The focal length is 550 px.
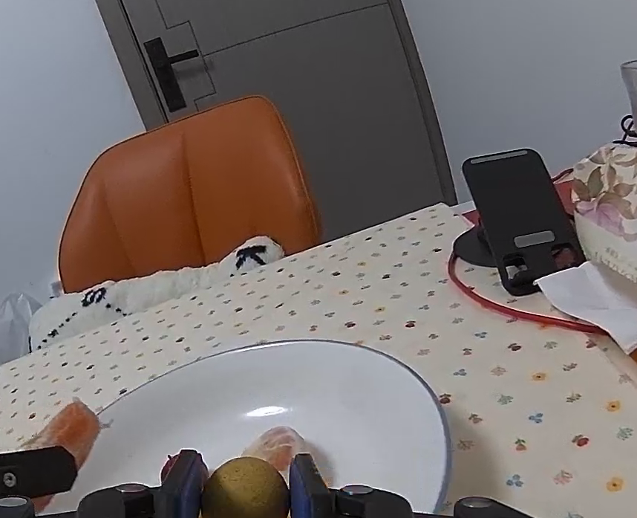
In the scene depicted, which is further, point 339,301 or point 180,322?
point 180,322

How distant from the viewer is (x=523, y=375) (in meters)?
0.28

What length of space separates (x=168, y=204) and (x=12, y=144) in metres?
1.05

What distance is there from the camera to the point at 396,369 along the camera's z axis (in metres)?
0.25

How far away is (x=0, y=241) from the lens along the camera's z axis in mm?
1636

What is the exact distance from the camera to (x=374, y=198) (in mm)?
1832

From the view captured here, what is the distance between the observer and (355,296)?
427 millimetres

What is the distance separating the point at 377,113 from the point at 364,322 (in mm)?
1467

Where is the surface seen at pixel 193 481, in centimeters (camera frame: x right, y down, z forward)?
(-2.7, 4.9, 11.4)

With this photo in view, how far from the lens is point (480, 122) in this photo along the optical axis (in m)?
1.47

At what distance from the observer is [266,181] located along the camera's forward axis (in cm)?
75.2

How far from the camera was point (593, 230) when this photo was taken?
0.30m

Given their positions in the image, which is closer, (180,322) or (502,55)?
(180,322)

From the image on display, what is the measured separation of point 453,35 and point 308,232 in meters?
0.99

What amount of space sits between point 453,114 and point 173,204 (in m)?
1.05

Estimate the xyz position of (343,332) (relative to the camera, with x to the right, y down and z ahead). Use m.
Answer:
(0.017, 0.050, 0.381)

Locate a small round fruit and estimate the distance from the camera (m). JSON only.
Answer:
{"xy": [243, 503], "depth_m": 0.115}

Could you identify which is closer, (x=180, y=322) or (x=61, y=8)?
(x=180, y=322)
